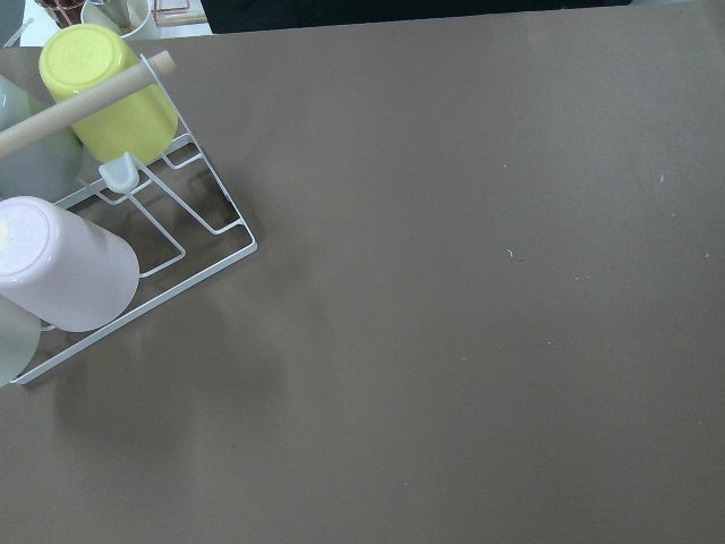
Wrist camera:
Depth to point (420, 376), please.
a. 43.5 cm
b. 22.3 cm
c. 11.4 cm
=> a
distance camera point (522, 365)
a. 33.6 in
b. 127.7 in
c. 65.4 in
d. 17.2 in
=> d
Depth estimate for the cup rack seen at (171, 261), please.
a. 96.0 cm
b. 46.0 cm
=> b
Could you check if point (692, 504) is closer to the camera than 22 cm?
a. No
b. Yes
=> a
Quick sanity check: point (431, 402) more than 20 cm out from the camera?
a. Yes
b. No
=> a
